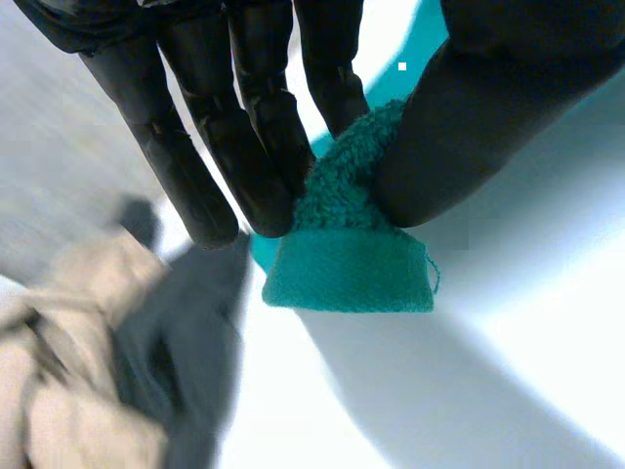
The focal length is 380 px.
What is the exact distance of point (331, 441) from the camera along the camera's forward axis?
0.234 metres

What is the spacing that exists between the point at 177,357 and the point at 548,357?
26.2 centimetres

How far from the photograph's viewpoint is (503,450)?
192 millimetres

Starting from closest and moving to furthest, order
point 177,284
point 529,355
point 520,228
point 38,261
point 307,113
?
point 529,355, point 520,228, point 177,284, point 307,113, point 38,261

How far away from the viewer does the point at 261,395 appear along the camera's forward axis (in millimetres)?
281

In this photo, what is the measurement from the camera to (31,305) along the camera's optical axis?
421 mm

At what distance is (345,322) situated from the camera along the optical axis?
0.929 feet

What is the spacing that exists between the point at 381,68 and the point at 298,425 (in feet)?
1.389

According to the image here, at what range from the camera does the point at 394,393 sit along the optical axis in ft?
0.764

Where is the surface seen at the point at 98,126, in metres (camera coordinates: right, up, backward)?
(-0.365, 0.189, -0.645)

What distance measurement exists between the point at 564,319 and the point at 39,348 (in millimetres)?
453

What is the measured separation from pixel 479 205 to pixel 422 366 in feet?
0.399

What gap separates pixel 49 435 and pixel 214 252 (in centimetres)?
21.0

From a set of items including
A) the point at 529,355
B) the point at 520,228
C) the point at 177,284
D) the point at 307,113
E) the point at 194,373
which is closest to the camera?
the point at 529,355

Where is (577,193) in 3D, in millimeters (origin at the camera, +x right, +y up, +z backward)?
(164, 27, -236)

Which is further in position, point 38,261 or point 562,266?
point 38,261

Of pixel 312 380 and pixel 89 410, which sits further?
pixel 89 410

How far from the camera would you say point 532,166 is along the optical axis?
26.8 cm

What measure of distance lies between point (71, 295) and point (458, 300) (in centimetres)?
41.3

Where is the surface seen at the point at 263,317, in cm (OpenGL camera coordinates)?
(-4.4, -7.0, -33.8)

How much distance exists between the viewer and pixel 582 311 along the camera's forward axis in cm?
20.5

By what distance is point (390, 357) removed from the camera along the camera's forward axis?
0.248m

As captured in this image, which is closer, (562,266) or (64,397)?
(562,266)
